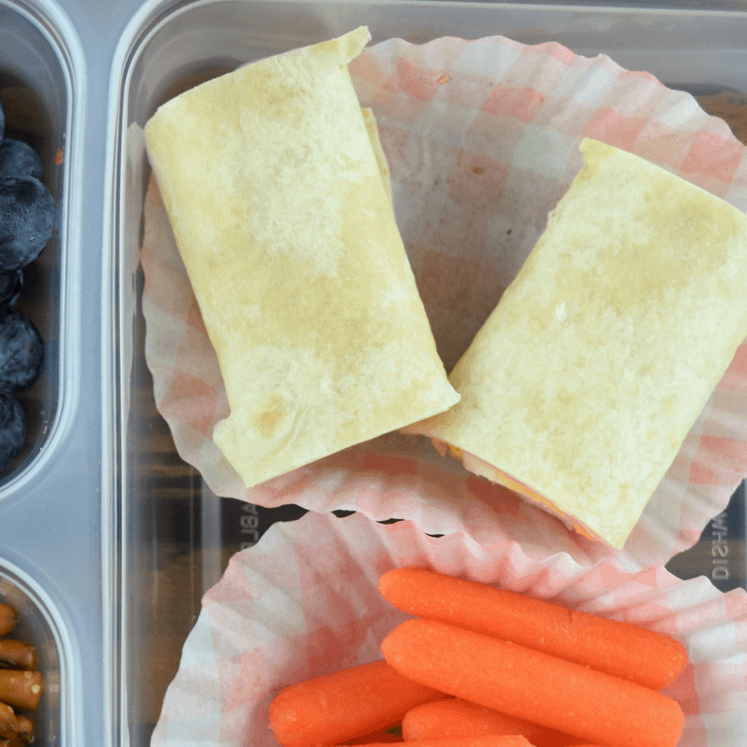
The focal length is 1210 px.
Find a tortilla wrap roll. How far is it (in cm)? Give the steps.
Pixel: (295, 259)
Edge pixels: (253, 63), (336, 451)
Size in the image = sqrt((336 - 253)^2 + (451 - 63)^2) = 397 px
Real size: about 5.6 cm
Depth = focal length * real size / size in the image = 1210 * 5.6 / 397 = 17.1 cm
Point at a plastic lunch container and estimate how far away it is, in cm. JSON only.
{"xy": [144, 515], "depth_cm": 19.0}
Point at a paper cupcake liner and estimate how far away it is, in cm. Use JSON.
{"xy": [348, 624], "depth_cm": 19.1}
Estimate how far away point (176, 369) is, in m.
0.184
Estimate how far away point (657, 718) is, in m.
0.173
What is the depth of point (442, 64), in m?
0.182
